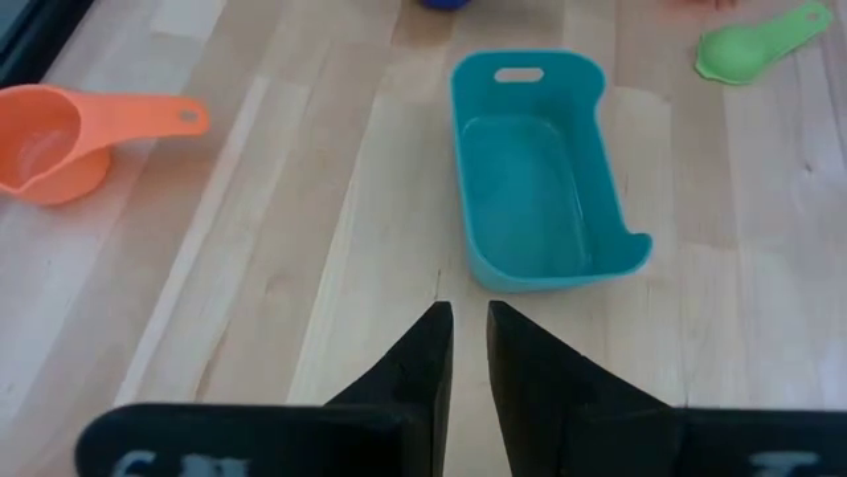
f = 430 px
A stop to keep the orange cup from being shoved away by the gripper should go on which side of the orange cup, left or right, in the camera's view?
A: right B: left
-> B
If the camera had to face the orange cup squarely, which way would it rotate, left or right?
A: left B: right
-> A
